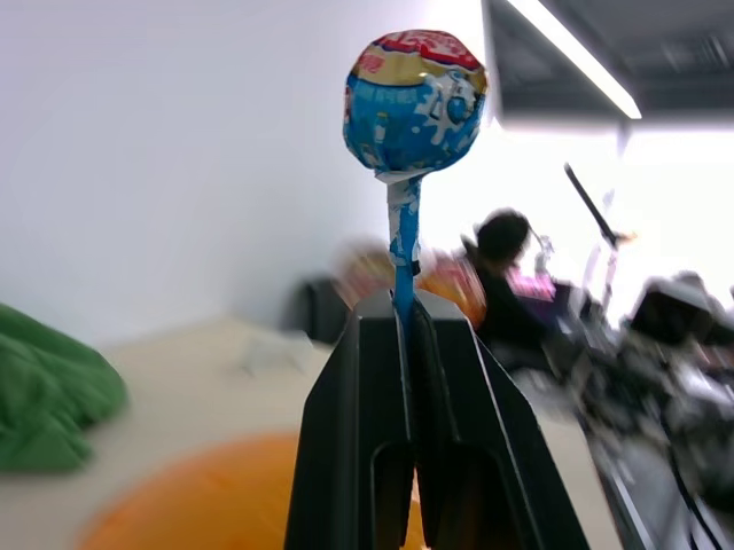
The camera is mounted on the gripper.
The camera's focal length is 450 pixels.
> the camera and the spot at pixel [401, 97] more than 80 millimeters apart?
yes
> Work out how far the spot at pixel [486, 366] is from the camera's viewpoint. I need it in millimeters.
67
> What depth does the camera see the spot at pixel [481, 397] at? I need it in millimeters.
62
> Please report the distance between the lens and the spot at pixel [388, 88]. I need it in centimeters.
9.7
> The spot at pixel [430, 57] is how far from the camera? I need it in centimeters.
9.7
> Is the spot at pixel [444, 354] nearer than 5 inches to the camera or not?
yes
